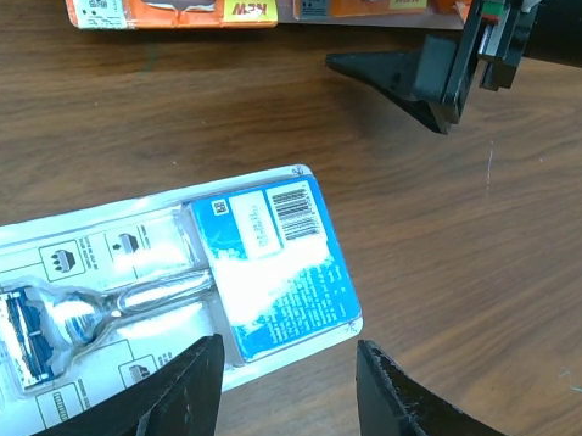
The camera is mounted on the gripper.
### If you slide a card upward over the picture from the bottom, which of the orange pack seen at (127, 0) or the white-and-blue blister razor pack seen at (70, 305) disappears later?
the orange pack

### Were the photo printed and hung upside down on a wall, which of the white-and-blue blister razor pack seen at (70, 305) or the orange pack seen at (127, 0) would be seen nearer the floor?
the orange pack

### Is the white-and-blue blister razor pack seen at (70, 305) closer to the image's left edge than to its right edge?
yes

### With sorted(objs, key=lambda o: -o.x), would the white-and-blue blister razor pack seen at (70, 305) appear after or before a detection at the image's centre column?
after

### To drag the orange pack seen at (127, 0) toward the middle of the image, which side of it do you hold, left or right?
right

